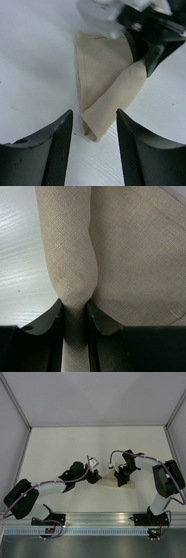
Sideways distance, fingertips to the napkin at pixel (139,259)? Tell me briefly.
Looks like 5.3 cm to the right.
What is the depth gap between the gripper fingertips and the napkin at pixel (139,259), along the approach direction only? Tell me briefly.
Looks like 1.0 cm.
